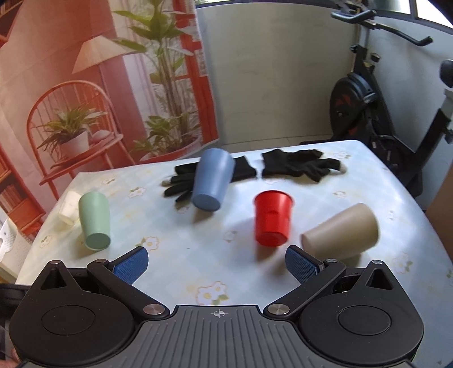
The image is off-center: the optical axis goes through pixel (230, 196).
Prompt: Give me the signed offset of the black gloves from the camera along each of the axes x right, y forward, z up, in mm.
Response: (164, 402, 66)

